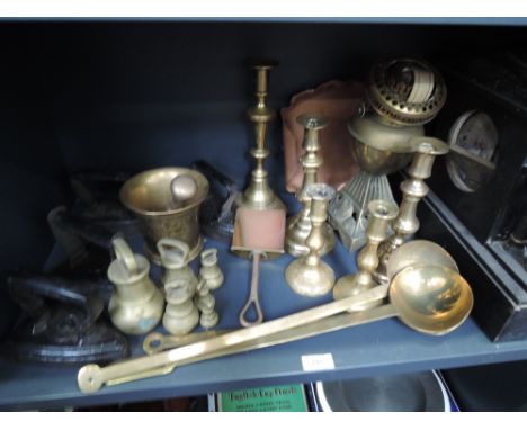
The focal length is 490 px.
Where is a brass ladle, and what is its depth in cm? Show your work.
Position in the image: (405, 292)
Edge pixels: (78, 379), (470, 288)
Size in the image = √((470 - 78)² + (379 - 288)²) = 402 px
Actual size ≈ 49.0 cm
Depth = focal length · actual size / size in the image = 490 · 49.0 / 402 = 59.7 cm
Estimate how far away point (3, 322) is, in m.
0.599
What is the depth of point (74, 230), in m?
0.669
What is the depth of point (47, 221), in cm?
70.6
